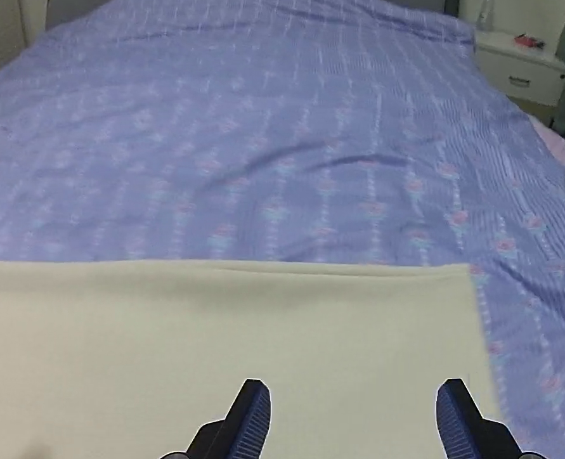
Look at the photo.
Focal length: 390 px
Looking at the white nightstand seen at (523, 64) and the surface at (68, 154), the camera sits closer to the surface at (68, 154).
Comparing the surface at (427, 426) and the surface at (204, 270), the more distant object is the surface at (204, 270).
From the lens, the surface at (519, 161) is about 47.3 cm away.
From the camera's viewpoint, the closer of the surface at (212, 23) and the surface at (541, 290) is the surface at (541, 290).
The camera is separated from the surface at (135, 118) by 57.1 cm.
The 3D distance between the surface at (541, 290) and the white nightstand seen at (523, 64) comes to 147.9 cm.
In the real scene, the surface at (519, 161) and the surface at (427, 426) are separated by 40.9 cm, point to point.
